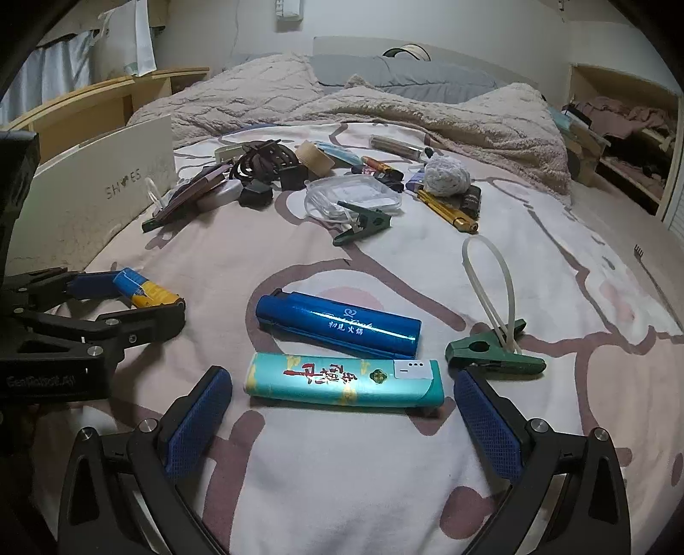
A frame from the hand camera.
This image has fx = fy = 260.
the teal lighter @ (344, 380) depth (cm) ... 10
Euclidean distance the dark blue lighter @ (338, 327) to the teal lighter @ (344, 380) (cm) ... 3
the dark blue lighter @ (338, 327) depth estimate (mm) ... 116
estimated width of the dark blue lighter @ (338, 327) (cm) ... 2
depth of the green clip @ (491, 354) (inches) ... 4
